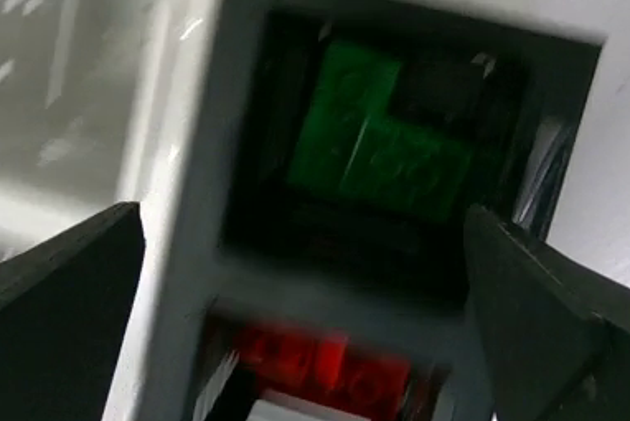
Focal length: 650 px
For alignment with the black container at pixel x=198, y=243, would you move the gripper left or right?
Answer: Left.
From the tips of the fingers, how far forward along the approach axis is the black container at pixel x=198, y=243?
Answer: 20 mm.
